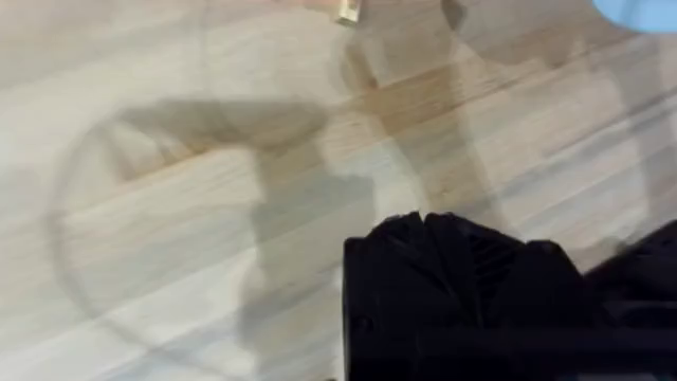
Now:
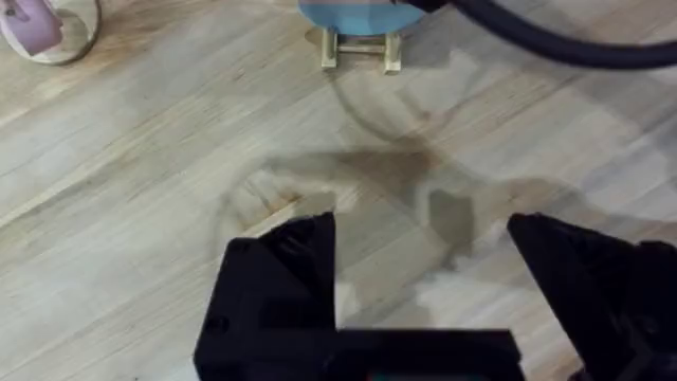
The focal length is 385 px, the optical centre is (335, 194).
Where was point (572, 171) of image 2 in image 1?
[500, 174]
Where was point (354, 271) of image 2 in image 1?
[267, 248]
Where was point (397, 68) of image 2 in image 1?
[353, 17]
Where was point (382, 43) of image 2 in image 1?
out of view
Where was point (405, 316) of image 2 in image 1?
[313, 305]
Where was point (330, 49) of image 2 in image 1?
out of view
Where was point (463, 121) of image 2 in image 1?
[411, 98]
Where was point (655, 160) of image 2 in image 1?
[567, 175]
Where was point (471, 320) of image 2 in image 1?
hidden
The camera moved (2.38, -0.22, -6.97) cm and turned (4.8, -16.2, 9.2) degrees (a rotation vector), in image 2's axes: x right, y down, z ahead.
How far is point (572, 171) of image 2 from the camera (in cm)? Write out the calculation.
In image 1: (500, 174)
Lens distortion: small
Without the rotation = (500, 174) rotated by (-4.8, 16.2, -9.2) degrees = (646, 165)
Parallax in x = 646 - 572 = 74 px
Pixels from centre = 646 - 335 = 311 px
Depth = (focal length · move right - pixels from centre · move ahead) / parallax = (385 · 2.38 - 311 · (-6.97)) / 74 = (916.3 - (-2167.67)) / 74 = 3083.97 / 74 = 41.7 cm
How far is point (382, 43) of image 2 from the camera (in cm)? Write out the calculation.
In image 1: out of view, so can't triangulate
Estimated depth ≈ 41.0 cm
